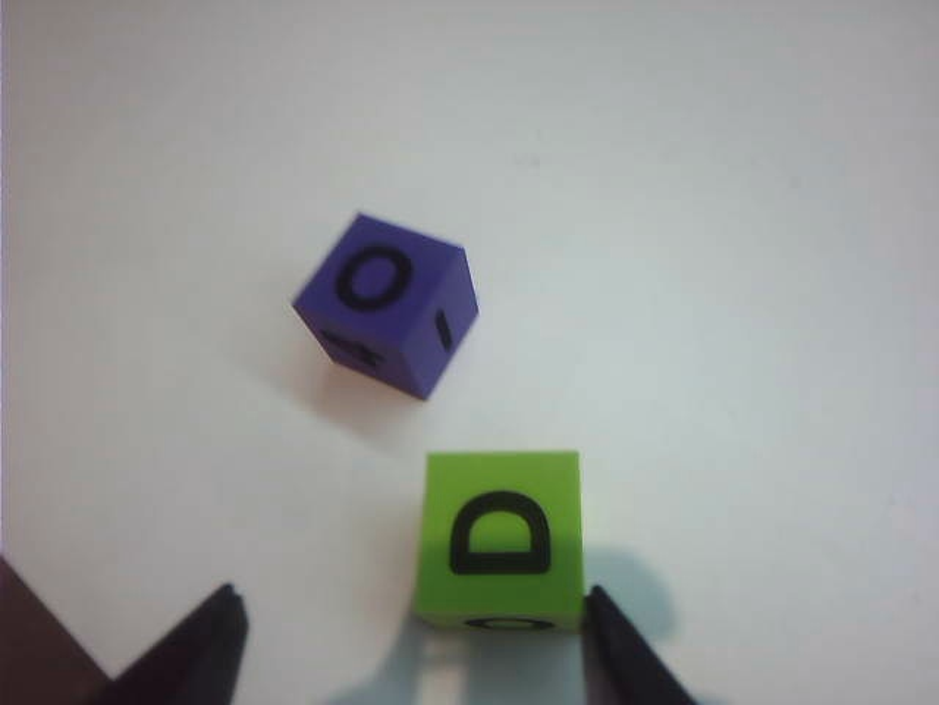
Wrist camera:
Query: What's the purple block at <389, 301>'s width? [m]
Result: 0.067 meters
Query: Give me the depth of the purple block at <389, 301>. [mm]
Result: 257 millimeters
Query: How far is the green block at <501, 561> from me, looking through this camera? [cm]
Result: 20.5 centimeters
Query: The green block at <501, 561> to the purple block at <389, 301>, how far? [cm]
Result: 10.7 centimeters
